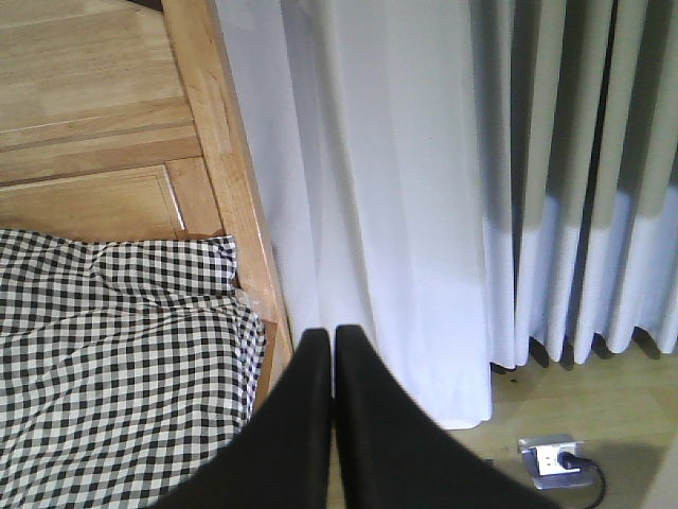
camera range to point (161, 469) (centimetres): 60.5
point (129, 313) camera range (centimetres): 81.4
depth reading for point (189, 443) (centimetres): 63.4
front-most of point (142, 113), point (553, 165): point (142, 113)
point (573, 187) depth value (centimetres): 107.8
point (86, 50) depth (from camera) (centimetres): 77.5
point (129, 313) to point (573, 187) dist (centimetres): 87.2
